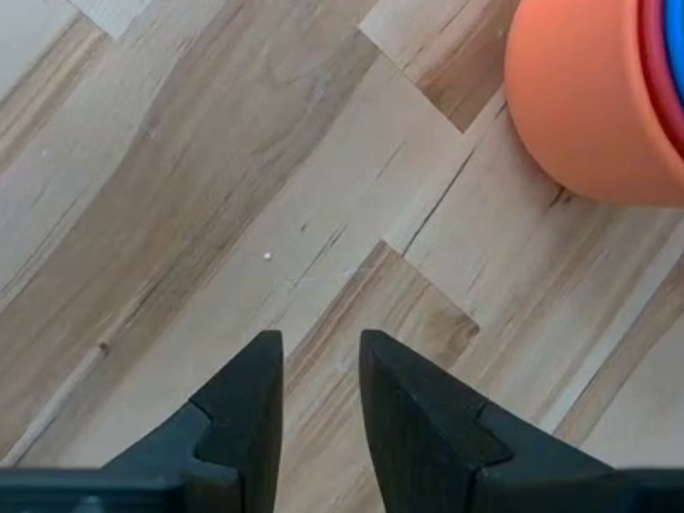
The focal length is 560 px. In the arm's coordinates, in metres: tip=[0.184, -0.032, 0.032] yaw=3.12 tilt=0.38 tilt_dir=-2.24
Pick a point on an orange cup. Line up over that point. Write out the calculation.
Orange cup: pixel (594, 137)
Where the gripper would land: (276, 322)
Offset right in the picture: about 0.072 m
Offset up in the picture: about 0.048 m
Picture right, in the arm's axes = (cos(yaw), sin(yaw)) = (cos(3.12), sin(3.12)) = (-1.000, 0.022)
Picture up, in the arm's axes = (-sin(yaw), cos(yaw)) = (-0.022, -1.000)
Move = offset right * picture right + offset up * picture up = 0.072 * (-1.000, 0.022) + 0.048 * (-0.022, -1.000) = (-0.073, -0.046) m
New position = tip + move = (0.184, -0.032) + (-0.073, -0.046) = (0.111, -0.078) m
Length of the move = sqrt((-0.073)^2 + (-0.046)^2) = 0.086 m
Lined up before moving (within 0.02 m)? 0.086 >= 0.02, so no
